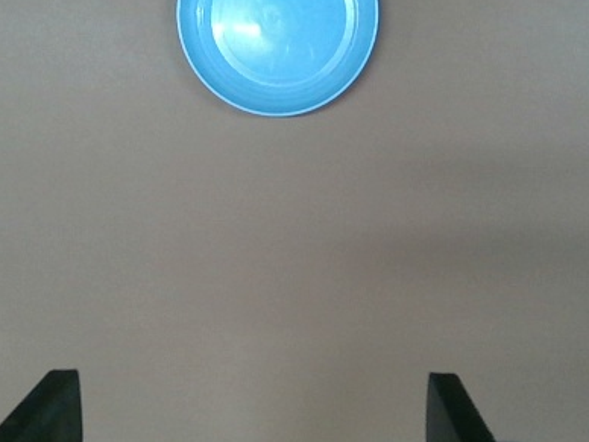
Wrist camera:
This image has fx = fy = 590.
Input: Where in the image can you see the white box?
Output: White box not visible
